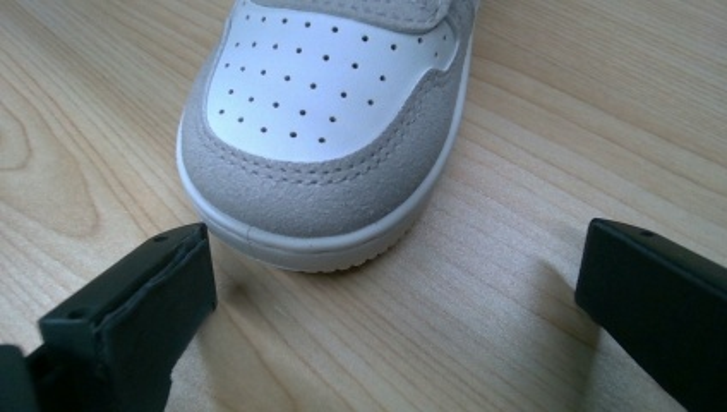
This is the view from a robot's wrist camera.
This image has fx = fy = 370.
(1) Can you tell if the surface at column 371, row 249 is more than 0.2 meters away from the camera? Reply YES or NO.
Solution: NO.
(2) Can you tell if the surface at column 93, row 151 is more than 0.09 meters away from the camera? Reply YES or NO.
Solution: YES.
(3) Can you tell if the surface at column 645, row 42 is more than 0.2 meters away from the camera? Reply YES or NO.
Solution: NO.
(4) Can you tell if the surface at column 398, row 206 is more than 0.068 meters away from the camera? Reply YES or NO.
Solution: YES.
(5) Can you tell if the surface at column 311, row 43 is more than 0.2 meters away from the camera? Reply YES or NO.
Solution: NO.
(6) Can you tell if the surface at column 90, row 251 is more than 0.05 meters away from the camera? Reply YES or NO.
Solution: YES.
